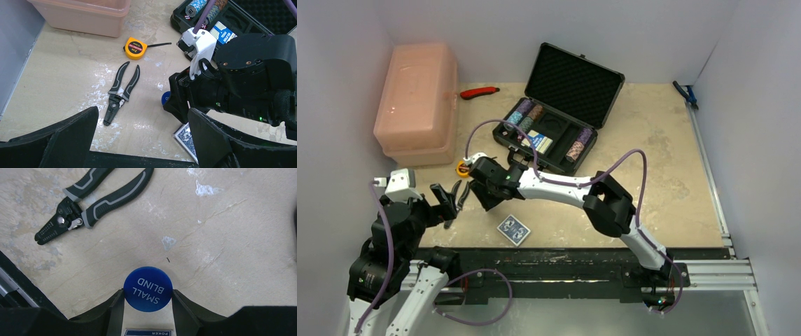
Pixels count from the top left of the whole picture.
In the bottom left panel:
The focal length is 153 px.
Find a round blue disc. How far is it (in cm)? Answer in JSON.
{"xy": [148, 289], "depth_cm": 14.5}
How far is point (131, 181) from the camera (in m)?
0.167
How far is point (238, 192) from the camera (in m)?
0.161
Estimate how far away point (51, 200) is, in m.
0.196
